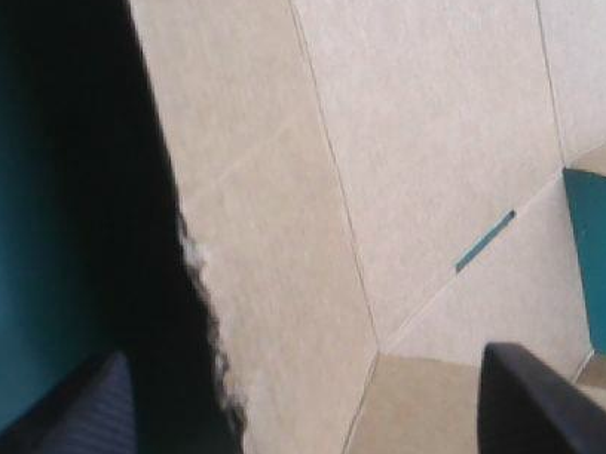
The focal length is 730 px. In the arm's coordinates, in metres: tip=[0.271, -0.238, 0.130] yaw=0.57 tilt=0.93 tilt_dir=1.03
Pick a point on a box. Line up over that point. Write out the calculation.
Box: pixel (385, 68)
Where the gripper would land: (202, 379)
Error right in the image ≈ 0.116 m
Error up in the image ≈ 0.078 m
Image right, in the arm's axes = (cos(yaw), sin(yaw)) = (cos(0.57), sin(0.57)) = (0.842, 0.540)
Image up, in the arm's axes = (-sin(yaw), cos(yaw)) = (-0.540, 0.842)
Move = error right · image right + error up · image up = 0.116 · (0.842, 0.540) + 0.078 · (-0.540, 0.842) = (0.056, 0.128) m
Goal = tip + move = (0.271, -0.238) + (0.056, 0.128) = (0.327, -0.110) m
Length of the move = √(0.056² + 0.128²) = 0.140 m
Already lined up (within 0.02 m)? 0.140 ≥ 0.02, so no
